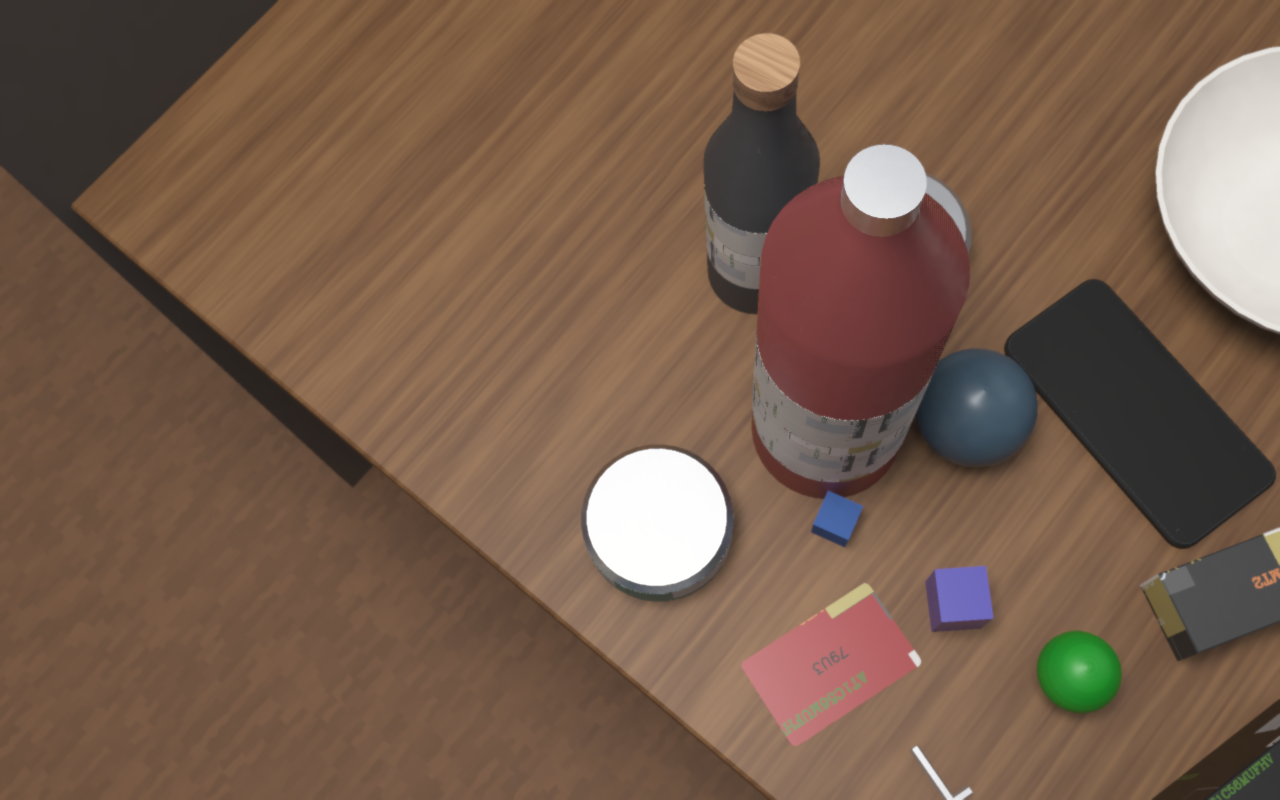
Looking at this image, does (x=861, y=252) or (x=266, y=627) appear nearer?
(x=861, y=252)

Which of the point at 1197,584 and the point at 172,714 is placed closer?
the point at 1197,584

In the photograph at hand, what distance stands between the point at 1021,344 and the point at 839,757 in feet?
0.86

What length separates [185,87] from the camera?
34.67 inches

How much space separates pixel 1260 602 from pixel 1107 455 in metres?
0.11

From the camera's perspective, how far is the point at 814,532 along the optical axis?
76.2 cm

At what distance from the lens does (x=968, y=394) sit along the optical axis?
0.72m

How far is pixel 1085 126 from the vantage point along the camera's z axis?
32.85 inches

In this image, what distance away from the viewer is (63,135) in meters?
0.82

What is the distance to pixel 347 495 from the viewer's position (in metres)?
1.53

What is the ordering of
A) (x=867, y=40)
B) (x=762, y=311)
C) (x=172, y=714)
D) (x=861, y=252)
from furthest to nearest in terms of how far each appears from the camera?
(x=172, y=714) > (x=867, y=40) > (x=762, y=311) > (x=861, y=252)

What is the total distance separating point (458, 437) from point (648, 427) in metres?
0.11

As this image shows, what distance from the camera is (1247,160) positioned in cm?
81.4

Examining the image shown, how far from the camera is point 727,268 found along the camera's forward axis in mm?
759

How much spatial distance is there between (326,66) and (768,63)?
39.4 centimetres

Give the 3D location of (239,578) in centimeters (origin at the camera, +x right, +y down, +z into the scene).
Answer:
(-45.3, 20.2, 151.0)

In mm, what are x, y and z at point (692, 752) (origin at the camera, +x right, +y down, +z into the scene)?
(56, 375, 1420)

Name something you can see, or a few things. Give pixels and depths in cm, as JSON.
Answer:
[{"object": "ball", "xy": [977, 408], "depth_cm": 71.6}, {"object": "phone", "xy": [1140, 414], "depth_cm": 76.7}]
